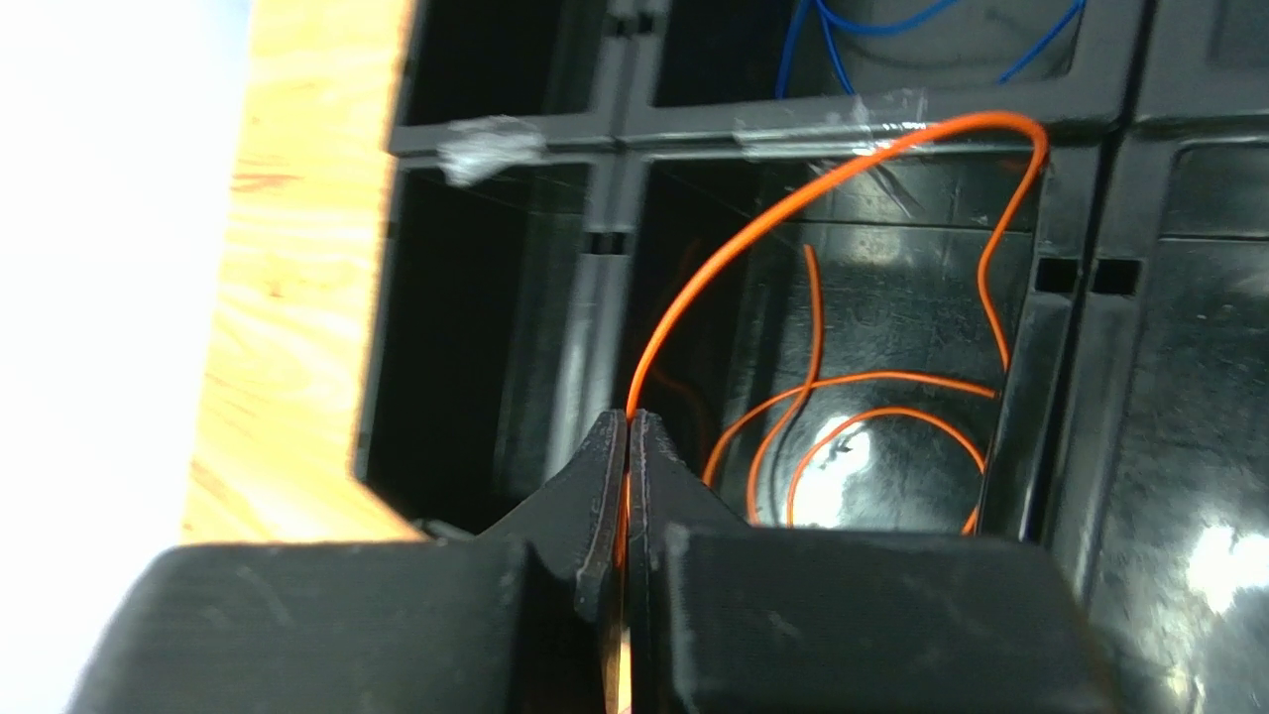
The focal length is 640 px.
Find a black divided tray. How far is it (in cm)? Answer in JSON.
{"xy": [927, 70], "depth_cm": 21.5}
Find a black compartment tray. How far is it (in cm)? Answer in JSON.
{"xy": [896, 231], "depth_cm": 21.9}
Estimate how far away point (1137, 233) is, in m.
0.120
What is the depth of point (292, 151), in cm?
47.2
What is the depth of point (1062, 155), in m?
0.127
